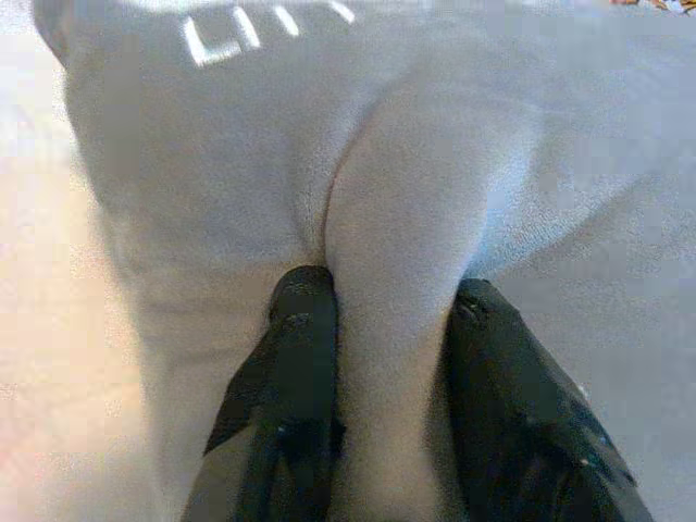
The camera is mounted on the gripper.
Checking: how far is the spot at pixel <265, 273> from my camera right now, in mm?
100 millimeters
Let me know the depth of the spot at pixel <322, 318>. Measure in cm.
7.4 centimeters
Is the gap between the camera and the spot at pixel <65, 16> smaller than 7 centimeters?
no
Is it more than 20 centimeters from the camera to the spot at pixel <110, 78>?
no
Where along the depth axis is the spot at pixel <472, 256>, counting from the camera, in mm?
89 millimeters
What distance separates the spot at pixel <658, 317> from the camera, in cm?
9.8 centimeters
